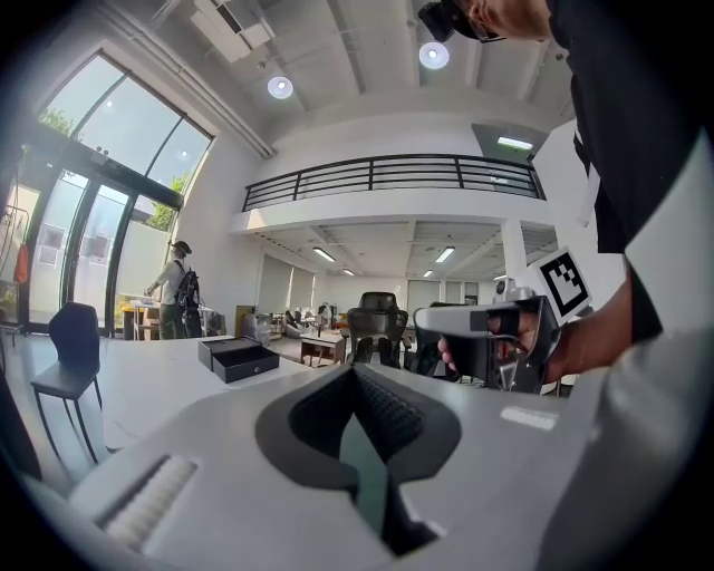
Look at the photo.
(1) I need to know: is the point at (x=205, y=213) nearer the camera than the box seen at (x=239, y=357) is? Return JSON.
Solution: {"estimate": false}
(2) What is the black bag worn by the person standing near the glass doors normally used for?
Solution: Carrying belongings
(3) Give me the depth of the point at (x=306, y=302). Answer in metres. Return JSON.
Solution: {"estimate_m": 6.94}
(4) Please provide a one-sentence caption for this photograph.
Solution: A fisheye view shows a bright, high-ceilinged workspace with a person holding a gripper device at the right.
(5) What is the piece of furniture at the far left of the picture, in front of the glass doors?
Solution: A dark chair
(6) Tell me the distance from the viewpoint to the point at (x=330, y=173). Answer in metres. Return JSON.
Solution: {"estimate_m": 3.11}
(7) In this image, which is closer: the point at (x=259, y=234) or the point at (x=203, y=257)? Return JSON.
Solution: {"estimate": "point at (x=203, y=257)"}
